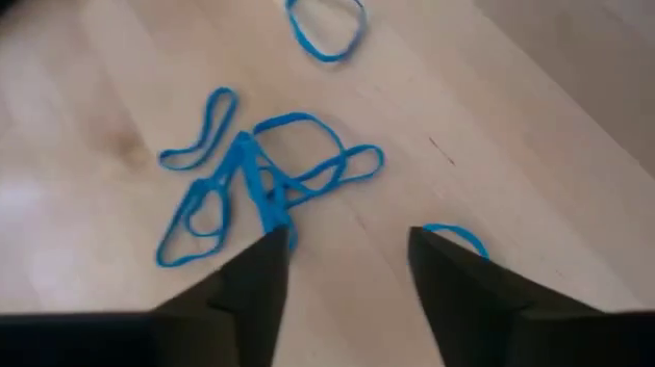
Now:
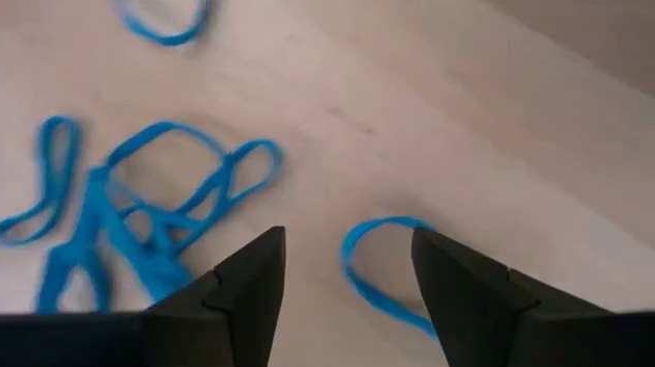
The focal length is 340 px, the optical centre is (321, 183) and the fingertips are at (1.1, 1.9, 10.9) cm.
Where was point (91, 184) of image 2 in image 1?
[236, 142]
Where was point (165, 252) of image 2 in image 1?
[279, 203]
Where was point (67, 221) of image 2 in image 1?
[211, 163]
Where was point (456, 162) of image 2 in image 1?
[513, 201]
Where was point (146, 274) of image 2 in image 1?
[264, 214]
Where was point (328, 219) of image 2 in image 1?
[406, 215]
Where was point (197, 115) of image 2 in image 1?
[328, 116]
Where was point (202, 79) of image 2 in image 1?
[338, 91]
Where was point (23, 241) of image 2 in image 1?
[176, 169]
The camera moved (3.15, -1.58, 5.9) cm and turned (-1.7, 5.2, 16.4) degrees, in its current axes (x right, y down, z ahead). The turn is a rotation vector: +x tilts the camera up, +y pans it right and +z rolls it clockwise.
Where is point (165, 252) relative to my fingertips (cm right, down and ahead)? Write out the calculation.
In image 1: (279, 203)
Lens distortion: small
Without the rotation = (279, 203) rotated by (1.7, -5.2, -16.4) degrees = (254, 209)
Parallax in x = 254 - 165 = 89 px
Pixels from centre = 254 - 321 = -67 px
Depth = (focal length · move right - pixels from centre · move ahead) / parallax = (340 · 3.15 - (-67) · 5.9) / 89 = (1071 - (-395.3)) / 89 = 1466.3 / 89 = 16.5 cm
Right of the camera = (x - centre x) · depth / focal length = (165 - 321) · 16.5 / 340 = -7.6 cm
Down from the camera = (y - centre y) · depth / focal length = (252 - 183) · 16.5 / 340 = 3.3 cm
Offset = (right, down, depth) - fingertips = (-7.6, 3.3, 16.5) - (1.1, 1.9, 10.9) = (-8.7, 1.4, 5.6) cm
Between the fingers? no
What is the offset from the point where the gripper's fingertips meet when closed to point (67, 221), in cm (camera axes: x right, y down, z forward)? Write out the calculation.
In image 1: (211, 163)
Lens distortion: small
Without the rotation = (211, 163) rotated by (1.7, -5.2, -16.4) degrees = (173, 190)
Parallax in x = 173 - 67 = 106 px
Pixels from centre = 173 - 321 = -148 px
Depth = (focal length · move right - pixels from centre · move ahead) / parallax = (340 · 3.15 - (-148) · 5.9) / 106 = (1071 - (-873.2)) / 106 = 1944.2 / 106 = 18.3 cm
Right of the camera ≈ -13.9 cm
Down from the camera ≈ 2.1 cm
Offset = (right, down, depth) - fingertips = (-13.9, 2.1, 18.3) - (1.1, 1.9, 10.9) = (-15.0, 0.2, 7.4) cm
Between the fingers? no
